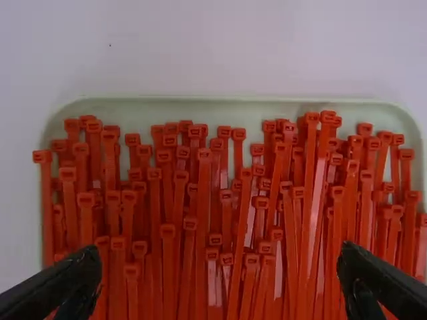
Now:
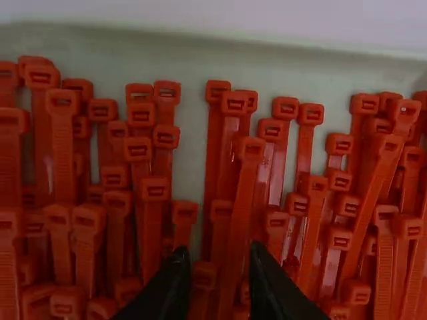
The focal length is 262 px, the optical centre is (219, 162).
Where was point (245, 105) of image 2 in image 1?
[200, 131]
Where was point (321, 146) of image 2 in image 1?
[248, 151]
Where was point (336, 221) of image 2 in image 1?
[260, 193]
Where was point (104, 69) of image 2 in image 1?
[125, 119]
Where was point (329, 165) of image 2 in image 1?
[253, 162]
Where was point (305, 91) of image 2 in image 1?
[235, 122]
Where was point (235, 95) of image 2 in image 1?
[195, 126]
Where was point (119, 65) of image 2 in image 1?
[132, 116]
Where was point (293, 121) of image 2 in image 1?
[230, 138]
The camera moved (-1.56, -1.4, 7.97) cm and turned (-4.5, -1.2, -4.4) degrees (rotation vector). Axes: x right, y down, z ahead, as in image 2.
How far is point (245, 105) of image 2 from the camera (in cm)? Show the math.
In image 1: (200, 131)
Lens distortion: small
Corrected for the turn = (200, 131) rotated by (4.5, 1.2, 4.4) degrees = (209, 109)
Disparity in x = 209 - 245 = -36 px
Pixels from centre = 209 - 219 = -10 px
Depth = (focal length * move right - pixels from centre * move ahead) / disparity = (262 * (-1.56) - (-10) * 7.97) / (-36) = (-408.72 - (-79.7)) / (-36) = -329.02 / (-36) = 9.1 cm
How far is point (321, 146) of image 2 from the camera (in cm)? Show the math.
In image 1: (248, 151)
Lens distortion: small
Corrected for the turn = (248, 151) rotated by (4.5, 1.2, 4.4) degrees = (255, 133)
Disparity in x = 255 - 321 = -66 px
Pixels from centre = 255 - 219 = 36 px
Depth = (focal length * move right - pixels from centre * move ahead) / disparity = (262 * (-1.56) - 36 * 7.97) / (-66) = (-408.72 - 286.92) / (-66) = -695.64 / (-66) = 10.5 cm
